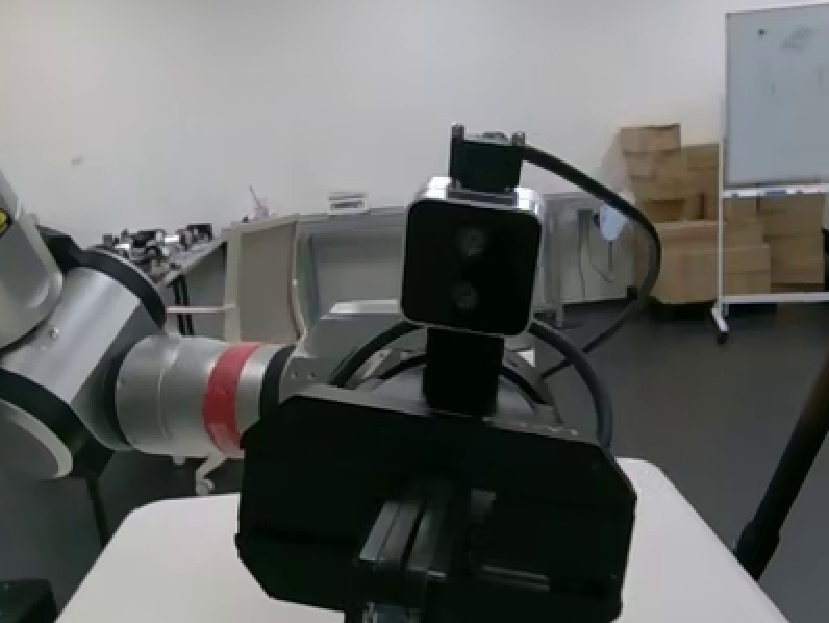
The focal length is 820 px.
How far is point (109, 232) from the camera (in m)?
4.75
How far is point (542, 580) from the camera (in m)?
0.24
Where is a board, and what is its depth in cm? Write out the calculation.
Pixel: (790, 90)
Endpoints: (803, 4), (811, 183)
Span in pixels = √((811 - 803)² + (183 - 4)²) = 179 px
Actual span ≈ 93.7 cm
Distance from the camera = focal length · actual span / span in pixels = 820 · 93.7 / 179 = 429.2 cm
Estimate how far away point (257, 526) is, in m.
0.25
